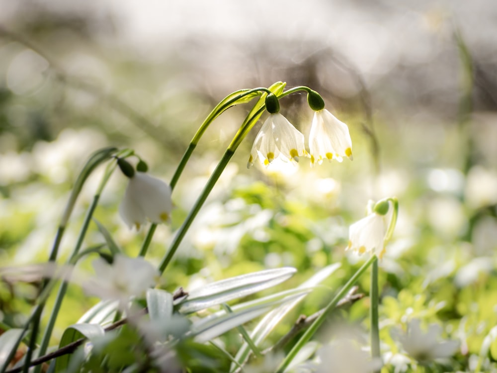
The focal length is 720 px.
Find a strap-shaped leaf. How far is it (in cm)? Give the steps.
Location: (233, 289)
Endpoints: (179, 306), (295, 269)
Span in pixels = √((295 − 179)² + (306 − 269)²) = 122 px
Physical span ≈ 4.7 cm
Distance = focal length × physical span / span in pixels = 720 × 4.7 / 122 = 27.7 cm
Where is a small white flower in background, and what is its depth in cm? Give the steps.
Location: (121, 278)
Endpoints: (83, 284), (157, 273)
Span in pixels = √((157 − 83)² + (284 − 273)²) = 75 px
Physical span ≈ 2.5 cm
Distance = focal length × physical span / span in pixels = 720 × 2.5 / 75 = 24.0 cm
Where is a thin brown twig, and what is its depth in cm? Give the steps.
Location: (311, 319)
Endpoints: (262, 351), (358, 289)
Span in pixels = √((358 − 262)² + (351 − 289)²) = 114 px
Physical span ≈ 4.7 cm
Distance = focal length × physical span / span in pixels = 720 × 4.7 / 114 = 29.7 cm
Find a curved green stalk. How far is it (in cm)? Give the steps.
Location: (224, 162)
Endpoints: (158, 268), (279, 82)
Span in pixels = √((279 − 158)² + (268 − 82)²) = 222 px
Physical span ≈ 8.4 cm
Distance = focal length × physical span / span in pixels = 720 × 8.4 / 222 = 27.2 cm
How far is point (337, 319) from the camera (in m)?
0.35
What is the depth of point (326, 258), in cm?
38.8
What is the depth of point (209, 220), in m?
0.41
